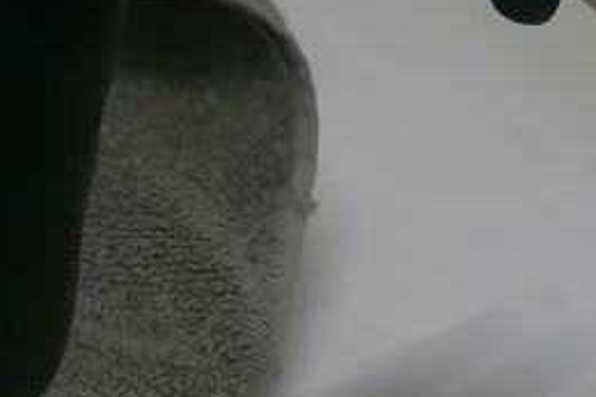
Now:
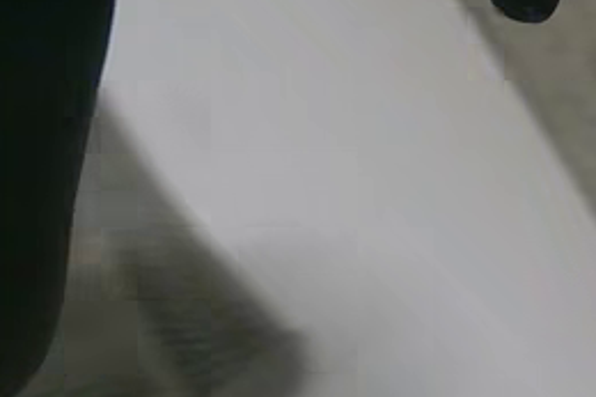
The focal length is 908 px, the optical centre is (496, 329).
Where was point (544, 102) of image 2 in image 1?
out of view
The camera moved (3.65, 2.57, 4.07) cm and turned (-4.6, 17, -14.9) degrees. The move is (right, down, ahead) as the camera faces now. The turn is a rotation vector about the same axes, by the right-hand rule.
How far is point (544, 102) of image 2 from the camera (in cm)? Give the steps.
Match in image 1: out of view, so can't triangulate
Depth ≈ 62.9 cm
